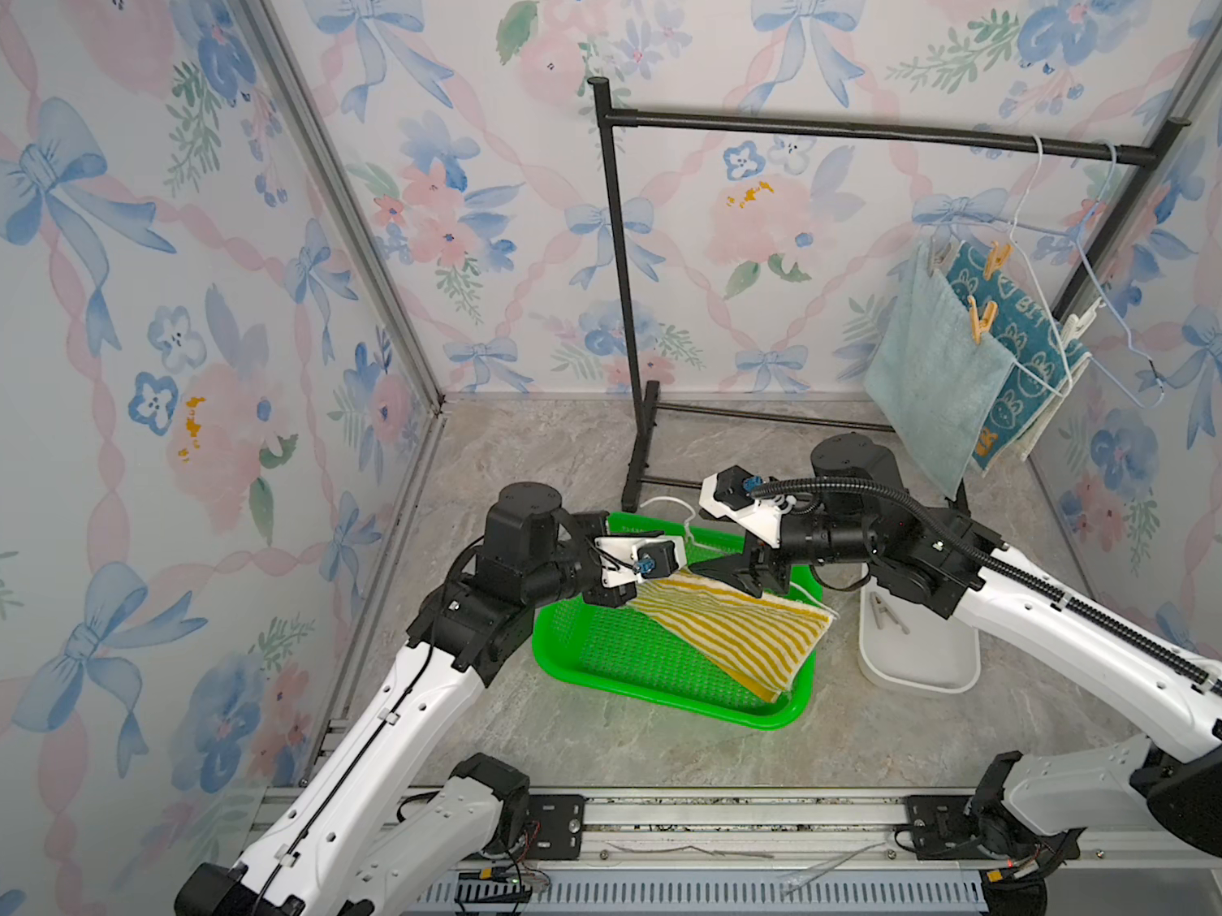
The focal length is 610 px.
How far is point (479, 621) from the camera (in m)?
0.504
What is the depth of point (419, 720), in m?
0.456
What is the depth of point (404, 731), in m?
0.452
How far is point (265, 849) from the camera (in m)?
0.403
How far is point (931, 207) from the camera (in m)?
0.969
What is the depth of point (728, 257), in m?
1.042
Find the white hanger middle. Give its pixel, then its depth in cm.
(1044, 295), 70.2 cm
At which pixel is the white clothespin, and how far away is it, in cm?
(1075, 324), 74.9 cm
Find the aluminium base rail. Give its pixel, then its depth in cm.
(590, 854), 74.9 cm
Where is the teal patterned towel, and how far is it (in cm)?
(998, 296), 85.3 cm
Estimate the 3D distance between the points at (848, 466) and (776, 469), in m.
0.607
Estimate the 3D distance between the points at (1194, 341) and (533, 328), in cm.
103.9
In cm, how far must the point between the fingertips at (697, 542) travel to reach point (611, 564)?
10.0
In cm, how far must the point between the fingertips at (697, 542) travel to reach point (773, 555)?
10.6
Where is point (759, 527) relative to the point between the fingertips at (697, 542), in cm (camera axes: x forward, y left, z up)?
-9.3, -5.7, 2.7
